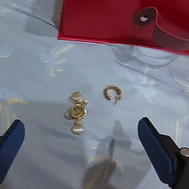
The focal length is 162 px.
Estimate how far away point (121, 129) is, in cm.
14.6
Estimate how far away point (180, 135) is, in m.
0.14
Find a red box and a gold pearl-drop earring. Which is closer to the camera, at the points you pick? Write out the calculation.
Red box: at (122, 20), depth: about 18.2 cm
Gold pearl-drop earring: at (76, 112), depth: about 14.8 cm
Depths: 14.8 < 18.2
Answer: gold pearl-drop earring
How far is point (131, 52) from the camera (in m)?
0.20
